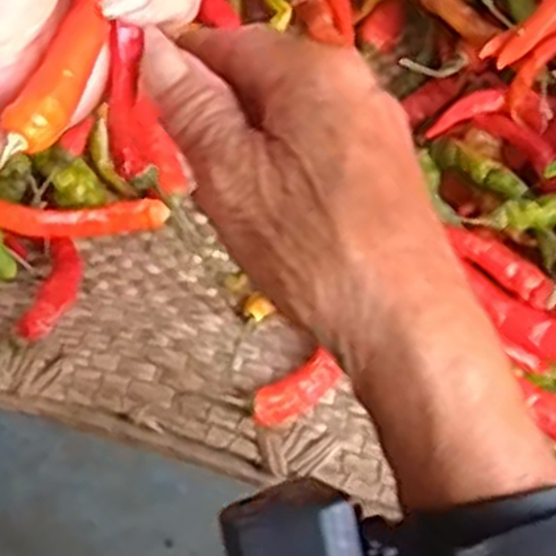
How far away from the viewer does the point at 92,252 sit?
425 millimetres

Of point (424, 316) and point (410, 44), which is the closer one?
point (424, 316)

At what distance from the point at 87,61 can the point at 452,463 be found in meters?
0.149

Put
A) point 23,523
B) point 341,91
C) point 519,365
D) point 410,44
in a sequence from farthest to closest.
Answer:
point 23,523, point 410,44, point 519,365, point 341,91

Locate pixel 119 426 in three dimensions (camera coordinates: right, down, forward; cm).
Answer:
(-6.4, 5.9, 39.0)

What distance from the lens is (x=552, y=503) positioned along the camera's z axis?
219 millimetres

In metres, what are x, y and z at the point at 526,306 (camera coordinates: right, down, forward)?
(0.100, 0.011, 0.389)

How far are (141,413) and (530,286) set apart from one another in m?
0.164

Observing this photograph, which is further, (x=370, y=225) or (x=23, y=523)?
(x=23, y=523)

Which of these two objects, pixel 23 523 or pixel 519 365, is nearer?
pixel 519 365

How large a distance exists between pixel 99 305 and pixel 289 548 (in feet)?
0.655

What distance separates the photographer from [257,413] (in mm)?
378

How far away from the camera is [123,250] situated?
1.402 ft

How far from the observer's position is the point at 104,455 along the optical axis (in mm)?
733

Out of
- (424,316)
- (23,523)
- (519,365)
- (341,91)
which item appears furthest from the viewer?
(23,523)

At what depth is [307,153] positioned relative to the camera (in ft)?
0.803

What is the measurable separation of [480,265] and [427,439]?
17.2cm

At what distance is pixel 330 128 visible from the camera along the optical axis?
9.76 inches

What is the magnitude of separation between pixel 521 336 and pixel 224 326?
0.122m

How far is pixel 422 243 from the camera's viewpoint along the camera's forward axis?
239 millimetres

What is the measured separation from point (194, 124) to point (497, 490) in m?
0.125

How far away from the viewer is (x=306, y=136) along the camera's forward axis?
0.809 feet

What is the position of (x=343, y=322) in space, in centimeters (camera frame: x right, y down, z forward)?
(1.6, 1.1, 23.6)
